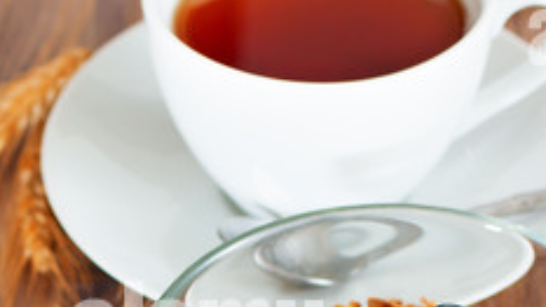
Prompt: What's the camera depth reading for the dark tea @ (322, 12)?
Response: About 47.1 centimeters.

